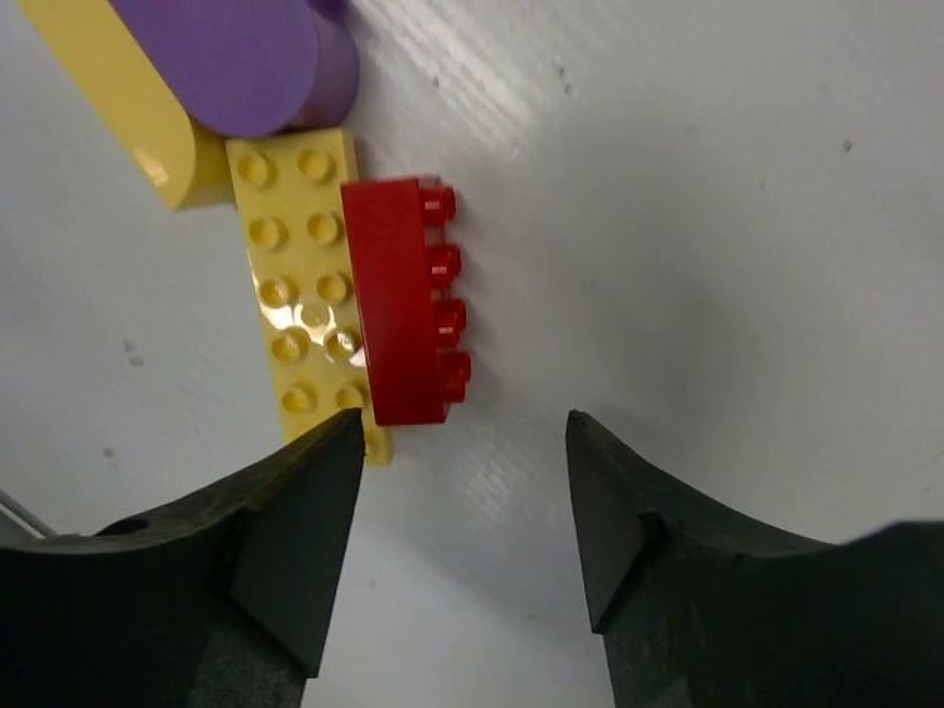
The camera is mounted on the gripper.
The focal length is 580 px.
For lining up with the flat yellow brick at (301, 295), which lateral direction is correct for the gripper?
left
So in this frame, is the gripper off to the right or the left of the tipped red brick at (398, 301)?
right
